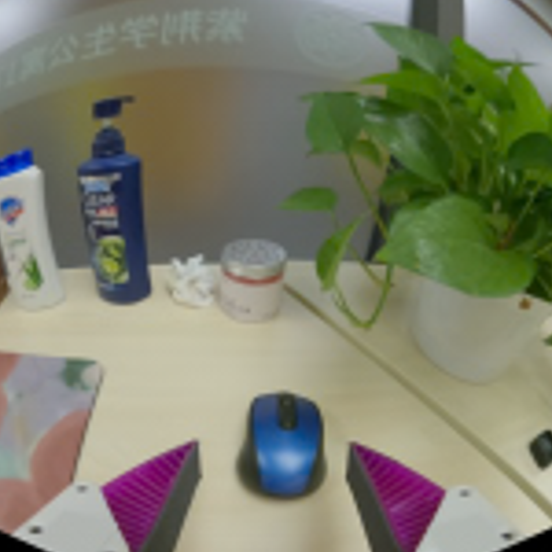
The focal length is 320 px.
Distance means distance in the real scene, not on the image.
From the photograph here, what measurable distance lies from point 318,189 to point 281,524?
279 mm

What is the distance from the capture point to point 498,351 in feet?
0.869

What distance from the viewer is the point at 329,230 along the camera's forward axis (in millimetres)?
568

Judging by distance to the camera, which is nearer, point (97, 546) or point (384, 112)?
point (97, 546)

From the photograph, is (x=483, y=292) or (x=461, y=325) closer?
(x=483, y=292)

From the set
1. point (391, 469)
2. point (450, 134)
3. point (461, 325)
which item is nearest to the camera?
point (391, 469)

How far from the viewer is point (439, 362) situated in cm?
31.2

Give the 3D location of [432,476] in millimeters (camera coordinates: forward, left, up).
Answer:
(203, -131, -158)

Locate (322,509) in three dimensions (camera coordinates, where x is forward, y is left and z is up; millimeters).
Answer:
(178, -33, -159)

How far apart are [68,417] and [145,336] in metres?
0.123

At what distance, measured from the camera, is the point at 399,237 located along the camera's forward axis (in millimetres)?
143

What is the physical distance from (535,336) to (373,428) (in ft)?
1.250

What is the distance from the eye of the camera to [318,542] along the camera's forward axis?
0.156m

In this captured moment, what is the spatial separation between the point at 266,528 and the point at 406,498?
123 millimetres

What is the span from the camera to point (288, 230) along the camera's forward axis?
0.558 metres

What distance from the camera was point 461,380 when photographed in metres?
0.302

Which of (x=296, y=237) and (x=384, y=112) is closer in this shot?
(x=384, y=112)

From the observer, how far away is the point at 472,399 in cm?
27.8

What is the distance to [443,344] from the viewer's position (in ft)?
0.988

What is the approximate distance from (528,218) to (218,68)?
43.5 cm

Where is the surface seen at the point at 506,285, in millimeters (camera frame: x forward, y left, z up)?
(129, -113, 0)

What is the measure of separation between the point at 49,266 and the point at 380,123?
0.376 m

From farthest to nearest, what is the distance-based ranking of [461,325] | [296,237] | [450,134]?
1. [296,237]
2. [461,325]
3. [450,134]
